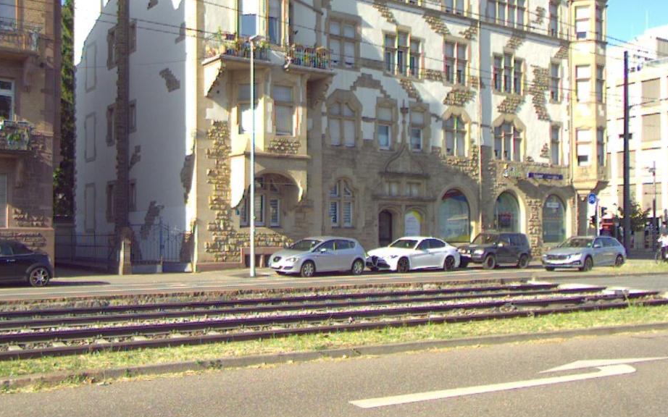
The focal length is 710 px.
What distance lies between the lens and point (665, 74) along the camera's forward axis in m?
85.9

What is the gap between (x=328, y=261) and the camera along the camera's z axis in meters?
27.9

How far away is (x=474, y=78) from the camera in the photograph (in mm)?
40479

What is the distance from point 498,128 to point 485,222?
8.18m

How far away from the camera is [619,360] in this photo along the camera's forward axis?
8.31 m

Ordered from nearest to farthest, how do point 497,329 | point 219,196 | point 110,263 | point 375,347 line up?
point 375,347 < point 497,329 < point 110,263 < point 219,196

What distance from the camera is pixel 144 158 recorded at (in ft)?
106

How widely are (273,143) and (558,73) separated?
73.7 ft

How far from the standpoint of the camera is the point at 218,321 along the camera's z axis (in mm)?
11755

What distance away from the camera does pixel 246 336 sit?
29.4 feet

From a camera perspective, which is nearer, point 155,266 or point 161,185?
point 155,266

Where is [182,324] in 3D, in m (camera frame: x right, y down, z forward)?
(-2.42, 1.80, 11.21)

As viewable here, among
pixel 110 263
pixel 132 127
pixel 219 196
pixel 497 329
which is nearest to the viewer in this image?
pixel 497 329

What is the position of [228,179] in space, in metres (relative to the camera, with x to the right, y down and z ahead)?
(-4.45, -1.20, 29.74)

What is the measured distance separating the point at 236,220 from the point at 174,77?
6506 millimetres

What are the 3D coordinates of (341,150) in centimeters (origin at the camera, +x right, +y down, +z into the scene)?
(25, -261, 3421)

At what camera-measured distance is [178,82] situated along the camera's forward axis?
29.6 m

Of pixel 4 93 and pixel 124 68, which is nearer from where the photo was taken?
pixel 4 93

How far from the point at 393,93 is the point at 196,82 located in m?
11.4

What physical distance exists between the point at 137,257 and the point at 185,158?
453cm

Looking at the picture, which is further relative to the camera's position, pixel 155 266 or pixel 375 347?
pixel 155 266

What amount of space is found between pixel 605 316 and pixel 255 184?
21.1m

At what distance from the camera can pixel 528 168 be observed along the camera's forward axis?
4295cm
